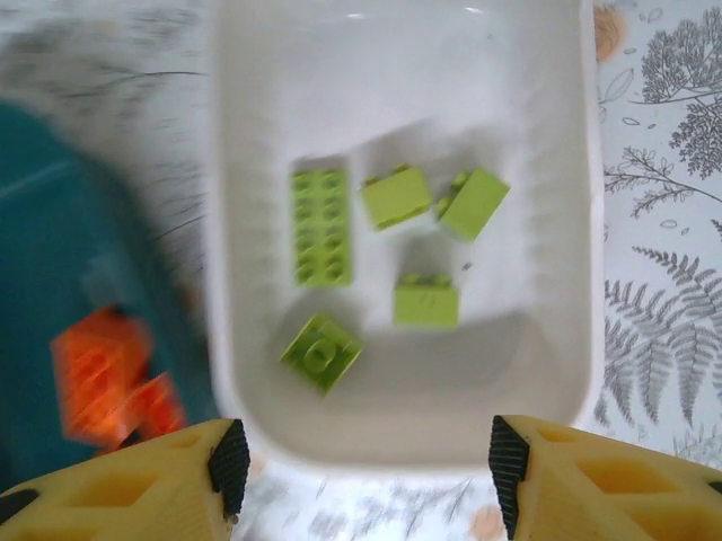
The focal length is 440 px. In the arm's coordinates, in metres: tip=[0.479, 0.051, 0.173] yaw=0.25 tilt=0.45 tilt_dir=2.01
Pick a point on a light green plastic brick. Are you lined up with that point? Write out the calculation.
Light green plastic brick: at (324, 349)
Where the gripper would land: (391, 334)
Gap right in the image ≈ -0.035 m
Gap up in the image ≈ -0.004 m
Image right, in the arm's axes = (cos(yaw), sin(yaw)) = (cos(0.25), sin(0.25)) = (0.969, 0.247)
Image up, in the arm's axes = (-sin(yaw), cos(yaw)) = (-0.247, 0.969)
Move = gap right × image right + gap up × image up = -0.035 × (0.969, 0.247) + (-0.004) × (-0.247, 0.969) = (-0.033, -0.013) m
Goal = tip + move = (0.479, 0.051) + (-0.033, -0.013) = (0.446, 0.038) m
Length of the move = √((-0.033)² + (-0.013)²) = 0.035 m
Lined up (within 0.02 m)? 0.035 ≥ 0.02, so no
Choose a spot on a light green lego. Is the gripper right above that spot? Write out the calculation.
Light green lego: at (480, 192)
Where the gripper would land: (391, 334)
Gap right in the image ≈ 0.045 m
Gap up in the image ≈ 0.073 m
Image right, in the arm's axes = (cos(yaw), sin(yaw)) = (cos(0.25), sin(0.25)) = (0.969, 0.247)
Image up, in the arm's axes = (-sin(yaw), cos(yaw)) = (-0.247, 0.969)
Move = gap right × image right + gap up × image up = 0.045 × (0.969, 0.247) + 0.073 × (-0.247, 0.969) = (0.026, 0.082) m
Goal = tip + move = (0.479, 0.051) + (0.026, 0.082) = (0.505, 0.133) m
Length of the move = √(0.026² + 0.082²) = 0.086 m
Lined up (within 0.02 m)? 0.086 ≥ 0.02, so no
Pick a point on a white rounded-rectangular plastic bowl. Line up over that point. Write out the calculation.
White rounded-rectangular plastic bowl: at (445, 87)
Where the gripper would land: (391, 334)
Gap right in the image ≈ 0.032 m
Gap up in the image ≈ 0.137 m
Image right, in the arm's axes = (cos(yaw), sin(yaw)) = (cos(0.25), sin(0.25)) = (0.969, 0.247)
Image up, in the arm's axes = (-sin(yaw), cos(yaw)) = (-0.247, 0.969)
Move = gap right × image right + gap up × image up = 0.032 × (0.969, 0.247) + 0.137 × (-0.247, 0.969) = (-0.003, 0.141) m
Goal = tip + move = (0.479, 0.051) + (-0.003, 0.141) = (0.476, 0.192) m
Length of the move = √((-0.003)² + 0.141²) = 0.141 m
Lined up before moving (within 0.02 m)? 0.141 ≥ 0.02, so no
